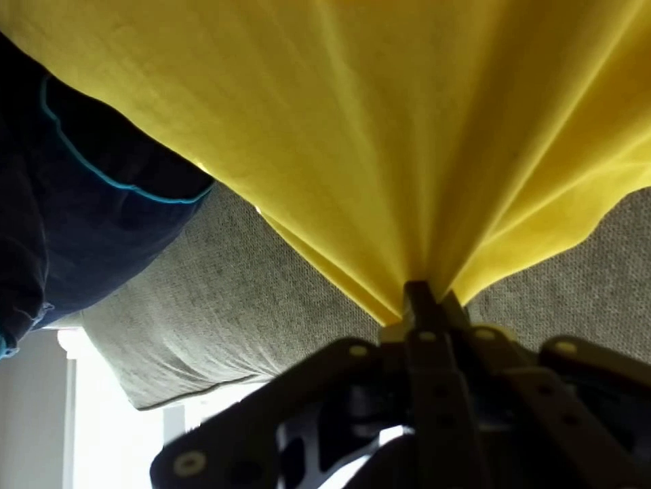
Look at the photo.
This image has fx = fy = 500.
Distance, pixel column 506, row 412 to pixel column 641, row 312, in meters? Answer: 0.292 meters or so.
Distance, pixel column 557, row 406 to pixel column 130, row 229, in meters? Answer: 0.383 meters or so.
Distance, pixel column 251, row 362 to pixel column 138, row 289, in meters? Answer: 0.173 meters or so.
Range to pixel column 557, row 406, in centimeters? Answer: About 9.1 centimeters.
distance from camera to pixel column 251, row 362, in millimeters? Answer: Roughly 592 millimeters from the viewpoint.
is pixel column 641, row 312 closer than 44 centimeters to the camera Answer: Yes.
